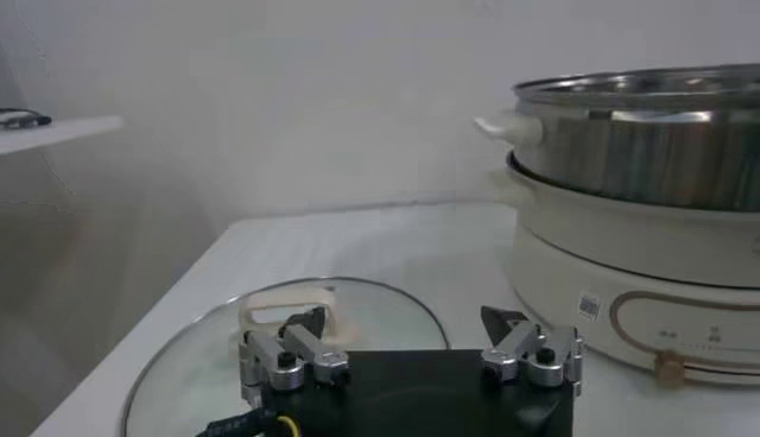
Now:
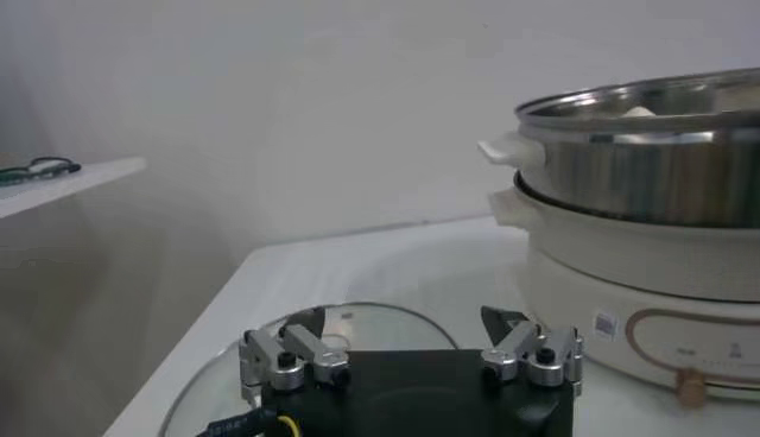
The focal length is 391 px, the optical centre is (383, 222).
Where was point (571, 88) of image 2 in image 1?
[569, 73]
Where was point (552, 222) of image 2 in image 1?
[544, 201]
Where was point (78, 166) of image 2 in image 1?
[48, 119]
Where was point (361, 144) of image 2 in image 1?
[351, 119]
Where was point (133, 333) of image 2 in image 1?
[104, 301]
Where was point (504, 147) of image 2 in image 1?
[500, 122]
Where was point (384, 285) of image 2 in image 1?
[367, 262]
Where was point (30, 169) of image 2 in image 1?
out of view
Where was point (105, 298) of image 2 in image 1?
[75, 264]
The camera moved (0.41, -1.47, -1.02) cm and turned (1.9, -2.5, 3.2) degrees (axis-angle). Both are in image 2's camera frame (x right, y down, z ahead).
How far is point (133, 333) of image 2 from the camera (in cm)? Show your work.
Match in image 1: (104, 301)
Lens distortion: small
Corrected for the turn = (104, 301) rotated by (-1.9, 2.5, -3.2) degrees = (132, 327)
Shift in y = 327 − 333 = -6 px, too small to triangulate
Depth ≈ 83.3 cm
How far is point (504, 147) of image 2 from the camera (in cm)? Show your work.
Match in image 1: (500, 122)
Lens distortion: small
Corrected for the turn = (500, 122) rotated by (-1.9, 2.5, -3.2) degrees = (512, 128)
Shift in y = 128 − 147 = -19 px
Pixels from centre = 128 − 222 = -94 px
Depth = (focal length × move down − pixels from centre × move ahead) ÷ shift = (391 × (-1.47) − (-94) × (-1.02)) ÷ (-19) = (-574.77 − 95.88) ÷ (-19) = -670.65 ÷ (-19) = 35.3 cm
